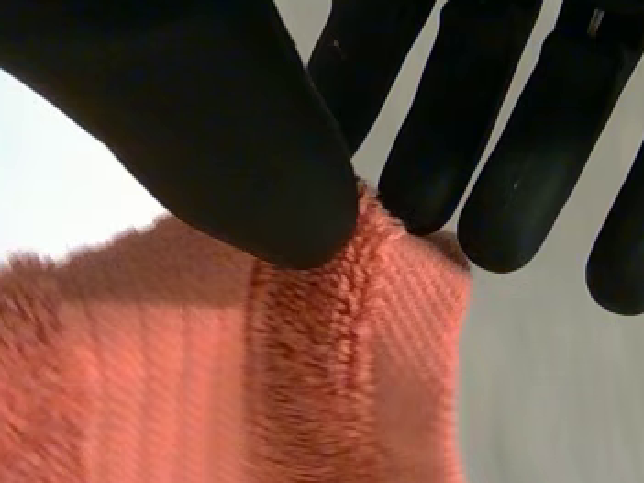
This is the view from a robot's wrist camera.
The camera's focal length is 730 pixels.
- the surface at (617, 408) camera range: 54.6 centimetres
- range to the surface at (457, 52): 14.1 centimetres
- sensor-to-surface at (529, 392) distance: 57.3 centimetres
- lens-to-surface at (441, 109) distance: 14.1 centimetres
- z offset the surface at (402, 100) from the surface at (54, 226): 29.4 centimetres
